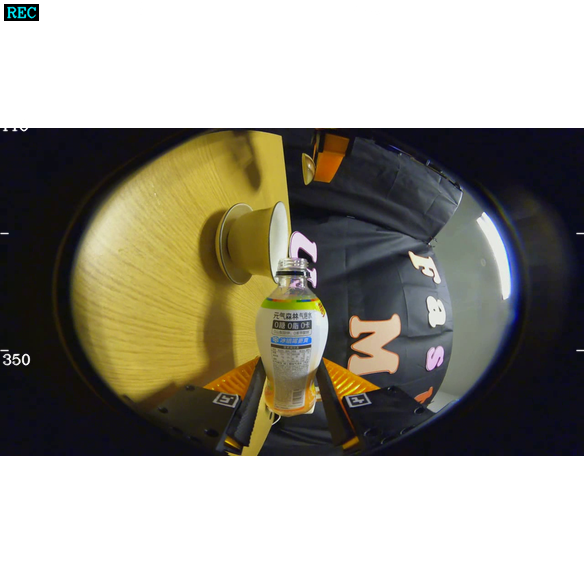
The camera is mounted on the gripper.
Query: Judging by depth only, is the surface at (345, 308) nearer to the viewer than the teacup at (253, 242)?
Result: No.
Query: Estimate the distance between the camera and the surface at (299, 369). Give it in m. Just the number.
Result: 0.107
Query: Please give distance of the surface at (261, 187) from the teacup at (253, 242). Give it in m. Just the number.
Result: 0.195
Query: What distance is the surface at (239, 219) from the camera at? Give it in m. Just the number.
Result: 0.106
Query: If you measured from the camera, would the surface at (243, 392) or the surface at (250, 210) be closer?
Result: surface at (243, 392)
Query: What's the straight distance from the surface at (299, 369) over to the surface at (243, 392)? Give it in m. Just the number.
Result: 0.051
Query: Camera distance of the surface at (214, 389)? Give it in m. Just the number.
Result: 0.077
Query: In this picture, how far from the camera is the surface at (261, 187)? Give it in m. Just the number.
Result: 0.186
